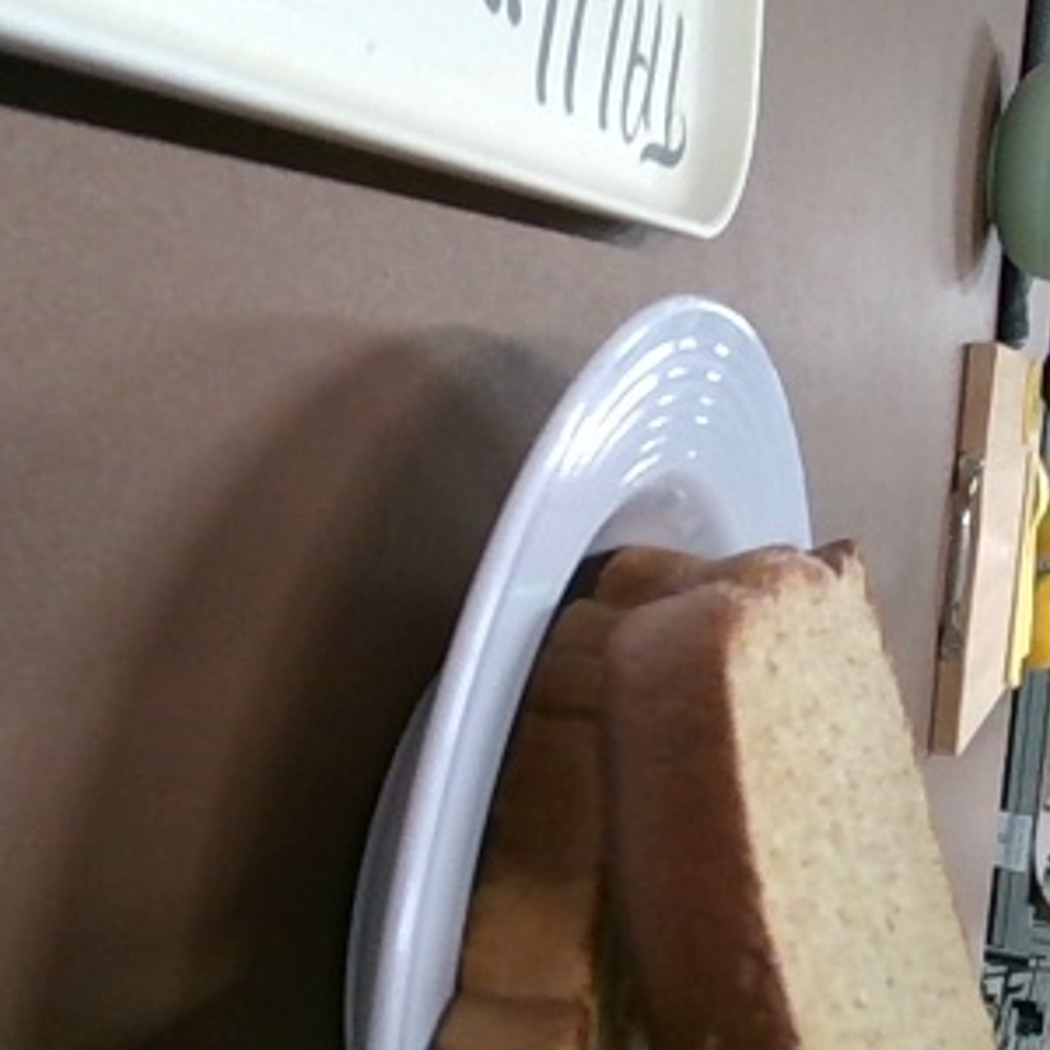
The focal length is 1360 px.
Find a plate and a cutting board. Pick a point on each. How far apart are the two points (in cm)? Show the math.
Plate: at (670, 449), depth ≈ 22.1 cm
Cutting board: at (999, 495), depth ≈ 82.5 cm
Offset across the image ≈ 29.7 cm
Depth offset = 82.5 − 22.1 = 60.4 cm
Total distance = √(offset across the image² + depth offset²) = √(29.7² + 60.4²) = 67.3 cm
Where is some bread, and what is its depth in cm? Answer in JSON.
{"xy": [820, 1037], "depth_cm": 16.0}
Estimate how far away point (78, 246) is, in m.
0.141
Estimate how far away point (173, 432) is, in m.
0.158
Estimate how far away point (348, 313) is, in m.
0.189
